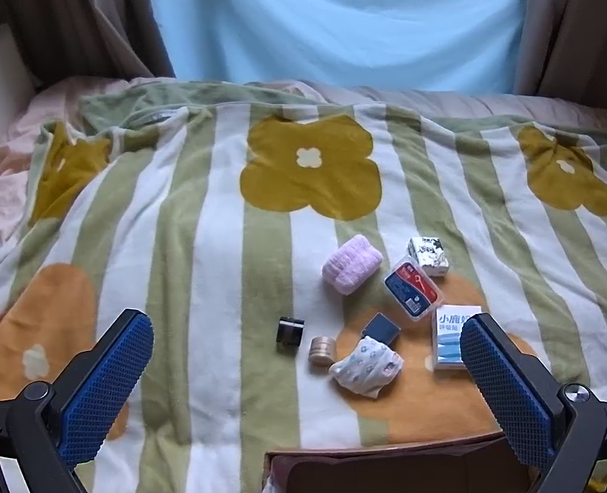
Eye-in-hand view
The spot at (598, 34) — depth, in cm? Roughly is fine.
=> 68 cm.
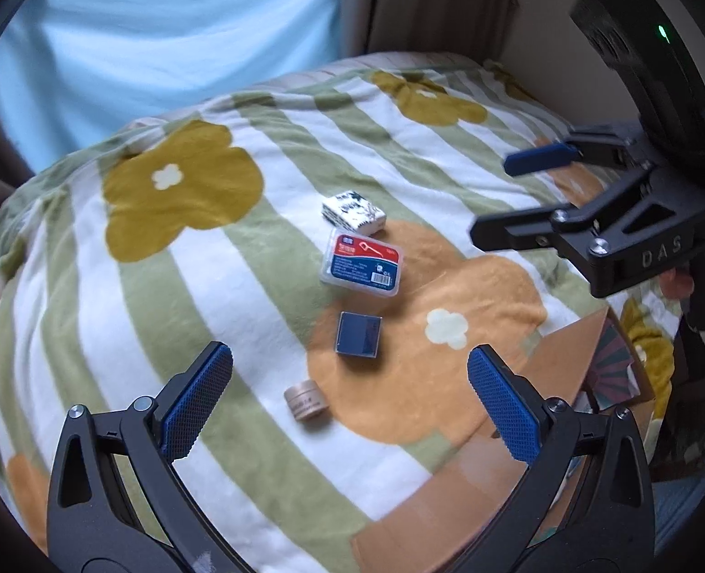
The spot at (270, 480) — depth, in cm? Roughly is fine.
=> 20 cm.
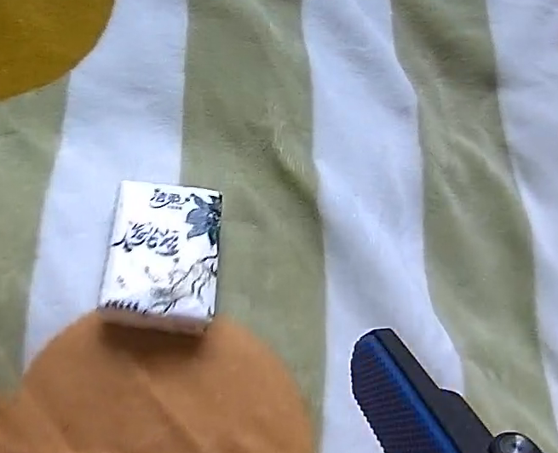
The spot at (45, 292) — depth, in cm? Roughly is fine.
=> 22 cm.
